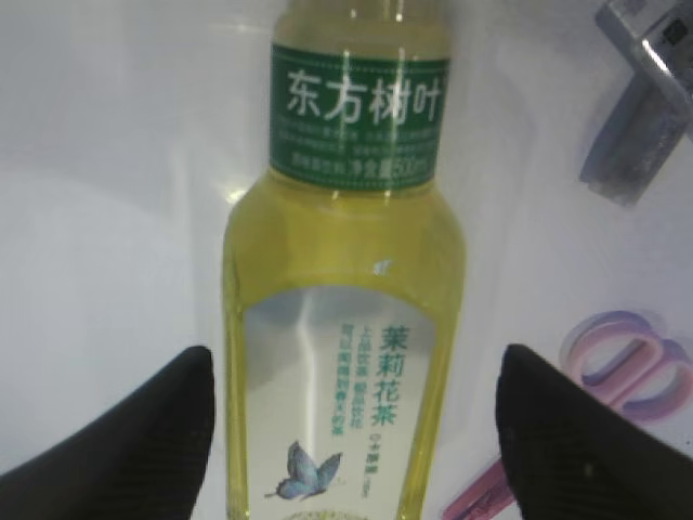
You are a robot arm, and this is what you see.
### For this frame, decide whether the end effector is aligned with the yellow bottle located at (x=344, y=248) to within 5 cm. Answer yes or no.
Yes

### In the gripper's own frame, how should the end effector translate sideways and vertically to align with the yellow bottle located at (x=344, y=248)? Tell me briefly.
Move 0.3 cm left and 3.4 cm up.

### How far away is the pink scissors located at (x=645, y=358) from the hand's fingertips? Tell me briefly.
About 13.3 cm straight-line.

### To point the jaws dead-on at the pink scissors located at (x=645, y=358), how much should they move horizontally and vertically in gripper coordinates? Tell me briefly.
Go 10.7 cm right and 3.5 cm down.

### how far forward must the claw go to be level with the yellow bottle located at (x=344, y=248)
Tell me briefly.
The yellow bottle located at (x=344, y=248) is 0.6 cm ahead.

